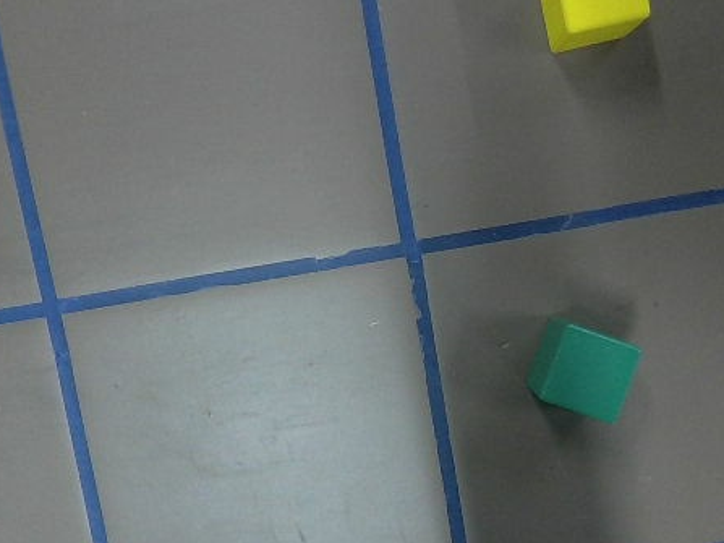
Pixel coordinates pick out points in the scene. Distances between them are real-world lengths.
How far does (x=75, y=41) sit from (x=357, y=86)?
0.18 meters

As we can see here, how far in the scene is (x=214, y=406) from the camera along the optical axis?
499 millimetres

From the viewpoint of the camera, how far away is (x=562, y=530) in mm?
495

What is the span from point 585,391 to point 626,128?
6.78 inches

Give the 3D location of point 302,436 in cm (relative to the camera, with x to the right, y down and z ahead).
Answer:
(-4.0, 11.0, 49.8)

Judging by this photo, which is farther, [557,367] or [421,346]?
[421,346]

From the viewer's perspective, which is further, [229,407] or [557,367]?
[229,407]

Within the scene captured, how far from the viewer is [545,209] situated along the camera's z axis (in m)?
0.49

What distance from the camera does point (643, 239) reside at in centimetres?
48.5

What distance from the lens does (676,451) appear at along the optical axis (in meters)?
0.49

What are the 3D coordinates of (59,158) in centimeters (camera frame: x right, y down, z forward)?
(-19.3, -7.2, 49.5)

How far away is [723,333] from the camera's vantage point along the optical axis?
19.12 inches

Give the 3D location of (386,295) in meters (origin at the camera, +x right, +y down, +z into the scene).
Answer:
(0.016, 0.016, 0.492)

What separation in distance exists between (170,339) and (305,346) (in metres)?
0.09

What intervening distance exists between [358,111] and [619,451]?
0.929 feet

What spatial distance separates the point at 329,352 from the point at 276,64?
0.19 metres

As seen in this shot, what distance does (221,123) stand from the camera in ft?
1.61

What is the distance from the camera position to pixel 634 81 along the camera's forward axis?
48.1 cm

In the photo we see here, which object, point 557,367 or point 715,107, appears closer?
point 557,367

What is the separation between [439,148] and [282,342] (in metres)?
0.16

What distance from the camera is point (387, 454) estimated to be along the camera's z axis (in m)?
0.50
